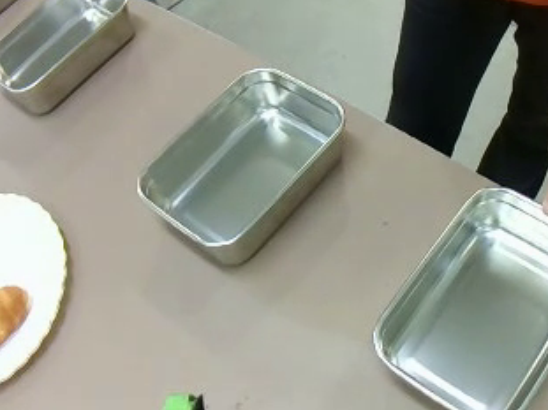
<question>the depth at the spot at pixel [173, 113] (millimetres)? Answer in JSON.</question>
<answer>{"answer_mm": 684}</answer>
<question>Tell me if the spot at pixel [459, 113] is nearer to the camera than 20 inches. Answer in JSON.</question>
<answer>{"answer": false}</answer>
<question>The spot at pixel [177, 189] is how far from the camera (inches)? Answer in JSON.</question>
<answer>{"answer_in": 24.4}</answer>
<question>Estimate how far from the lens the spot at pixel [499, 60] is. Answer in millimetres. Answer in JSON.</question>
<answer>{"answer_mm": 1778}</answer>
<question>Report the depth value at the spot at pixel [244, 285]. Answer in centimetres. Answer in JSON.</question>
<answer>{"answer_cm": 55.5}</answer>
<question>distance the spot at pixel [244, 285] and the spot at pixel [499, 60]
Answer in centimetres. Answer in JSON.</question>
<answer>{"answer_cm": 149.2}</answer>
